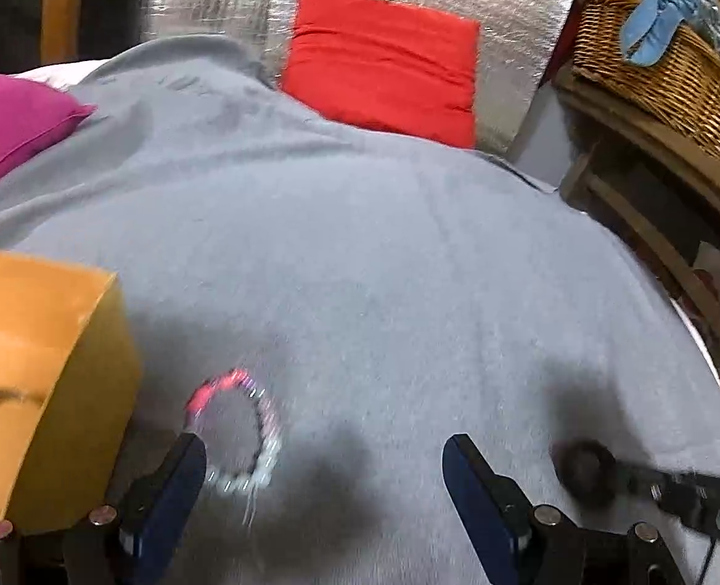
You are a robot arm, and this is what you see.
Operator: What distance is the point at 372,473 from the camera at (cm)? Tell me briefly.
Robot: It's about 15.1 centimeters away.
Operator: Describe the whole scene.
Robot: A gripper reaches over a surface covered with a plain grey cloth, where a beaded bracelet lies near an open box. Cushions rest around the far side, with a shiny silver surface behind them. A woven basket sits on a wooden shelf or bench off to one side.
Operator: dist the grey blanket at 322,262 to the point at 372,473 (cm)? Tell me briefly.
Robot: About 14.2 centimeters.
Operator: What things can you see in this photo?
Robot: I can see a beaded bracelet, a yellow-orange box, a red cushion, a pink cushion, a wicker basket, a grey cloth and the dark jaws of a gripper.
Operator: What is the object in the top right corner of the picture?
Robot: It is a brown wicker basket with something blue hanging over its edge.
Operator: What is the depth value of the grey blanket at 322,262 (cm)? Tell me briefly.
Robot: Roughly 25.0 centimeters from the viewpoint.
